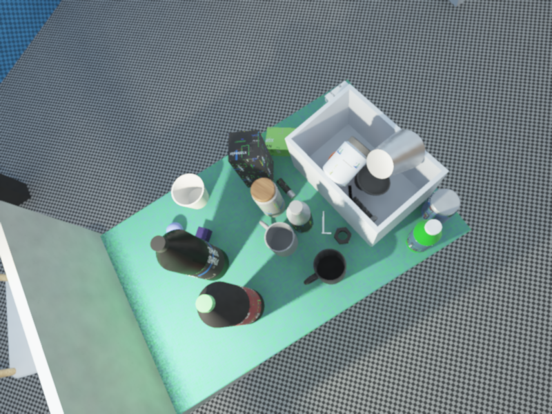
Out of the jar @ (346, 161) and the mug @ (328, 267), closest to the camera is the jar.
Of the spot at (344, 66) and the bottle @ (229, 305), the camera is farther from the spot at (344, 66).
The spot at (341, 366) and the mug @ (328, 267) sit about 0.966 m from each other.
